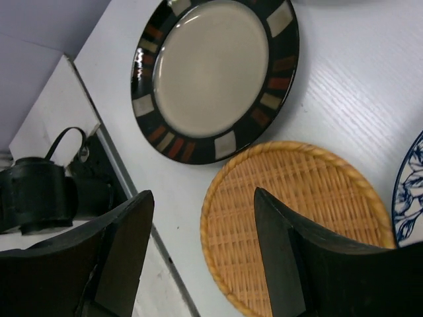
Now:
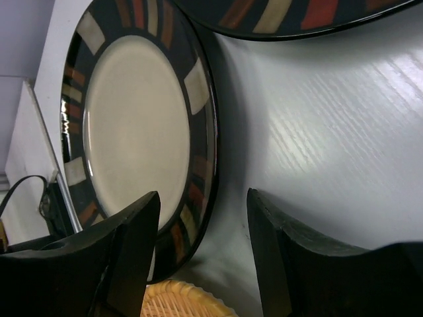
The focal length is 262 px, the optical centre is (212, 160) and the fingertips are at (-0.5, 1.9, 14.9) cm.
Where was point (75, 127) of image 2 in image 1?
[146, 72]
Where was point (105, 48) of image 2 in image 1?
[188, 11]
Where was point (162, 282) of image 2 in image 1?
[244, 150]
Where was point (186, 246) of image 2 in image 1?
[270, 114]
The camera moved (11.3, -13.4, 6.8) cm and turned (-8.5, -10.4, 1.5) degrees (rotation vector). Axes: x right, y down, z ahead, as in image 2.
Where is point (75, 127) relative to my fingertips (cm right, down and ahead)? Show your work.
In image 1: (146, 72)
Lens distortion: small
Corrected for the turn = (146, 72) rotated by (8.5, 10.4, -1.5) degrees = (190, 31)
Shift in x = 190 - 75 = 115 px
Pixels from centre = 190 - 212 = -22 px
Depth = (focal length * move right - pixels from centre * move ahead) / shift = (262 * 11.3 - (-22) * 6.8) / 115 = (2960.6 - (-149.6)) / 115 = 3110.2 / 115 = 27.0 cm
Right of the camera: about -14.3 cm
Down from the camera: about -3.4 cm
Offset = (right, down, depth) - fingertips = (-14.3, -3.4, 27.0) - (-0.5, 1.9, 14.9) = (-13.8, -5.3, 12.1) cm
Between the fingers? no
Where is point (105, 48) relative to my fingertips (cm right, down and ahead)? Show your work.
In image 1: (188, 11)
Lens distortion: small
Corrected for the turn = (188, 11) rotated by (8.5, 10.4, -1.5) degrees = (231, -45)
Shift in x = 231 - 105 = 126 px
Pixels from centre = 231 - 212 = 19 px
Depth = (focal length * move right - pixels from centre * move ahead) / shift = (262 * 11.3 - 19 * 6.8) / 126 = (2960.6 - 129.2) / 126 = 2831.4 / 126 = 22.5 cm
Right of the camera = (x - centre x) * depth / focal length = (105 - 212) * 22.5 / 262 = -9.2 cm
Down from the camera = (y - centre y) * depth / focal length = (48 - 160) * 22.5 / 262 = -9.6 cm
Offset = (right, down, depth) - fingertips = (-9.2, -9.6, 22.5) - (-0.5, 1.9, 14.9) = (-8.7, -11.5, 7.6) cm
Between the fingers? no
